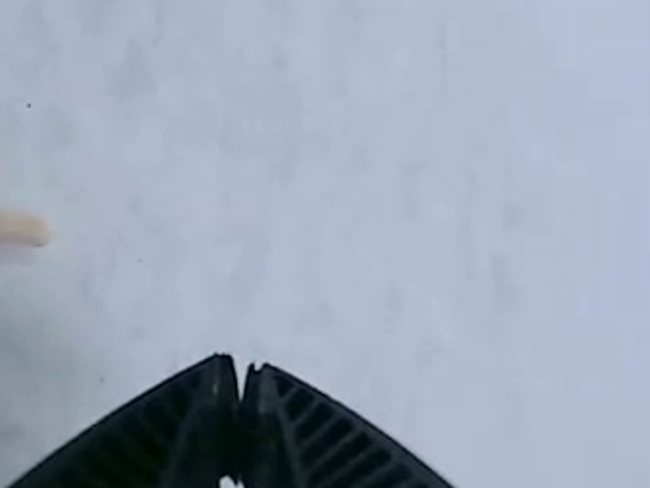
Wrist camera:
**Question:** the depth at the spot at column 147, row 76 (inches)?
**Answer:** 7.5 inches.

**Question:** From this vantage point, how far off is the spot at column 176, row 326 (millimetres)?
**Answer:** 173 millimetres.

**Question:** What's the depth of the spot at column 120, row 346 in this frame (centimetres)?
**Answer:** 16.7 centimetres.

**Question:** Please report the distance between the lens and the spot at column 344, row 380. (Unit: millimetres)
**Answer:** 183 millimetres.

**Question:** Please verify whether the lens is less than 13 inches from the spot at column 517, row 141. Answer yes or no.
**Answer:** Yes.

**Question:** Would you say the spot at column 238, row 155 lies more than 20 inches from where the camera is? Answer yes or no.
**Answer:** No.

